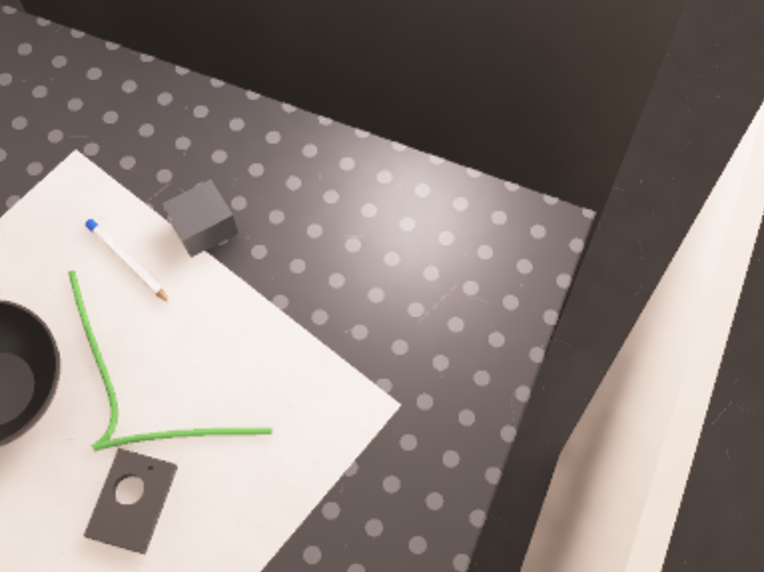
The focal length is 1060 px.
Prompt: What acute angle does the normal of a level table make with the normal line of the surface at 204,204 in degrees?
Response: 0

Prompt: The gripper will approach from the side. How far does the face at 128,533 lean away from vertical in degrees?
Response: 90

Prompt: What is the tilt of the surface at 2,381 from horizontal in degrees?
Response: 0

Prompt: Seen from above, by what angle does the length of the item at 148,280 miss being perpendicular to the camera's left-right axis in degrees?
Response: 44

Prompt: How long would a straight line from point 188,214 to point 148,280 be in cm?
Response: 6.8

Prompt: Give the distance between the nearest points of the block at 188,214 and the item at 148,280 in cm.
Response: 3.8

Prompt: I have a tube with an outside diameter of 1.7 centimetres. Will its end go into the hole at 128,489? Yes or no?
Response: Yes

